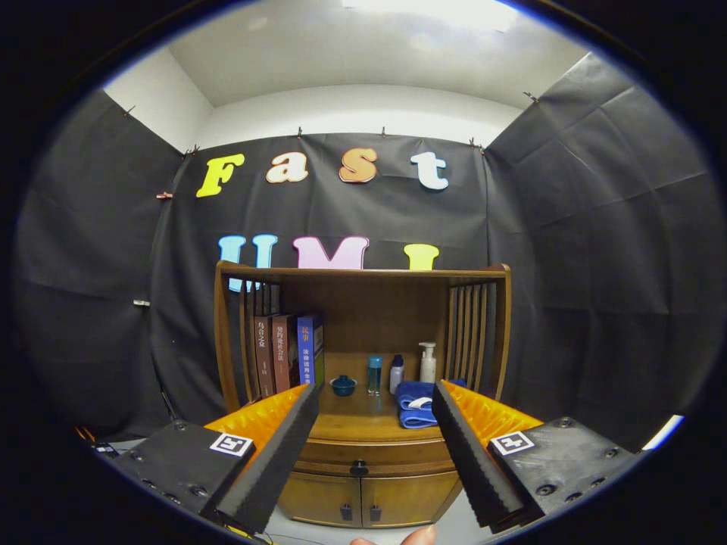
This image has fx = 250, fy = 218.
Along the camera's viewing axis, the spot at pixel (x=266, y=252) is 1.123 m out.
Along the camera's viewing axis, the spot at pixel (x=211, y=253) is 1.113 m out.
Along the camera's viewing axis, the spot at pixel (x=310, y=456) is 0.349 m out.
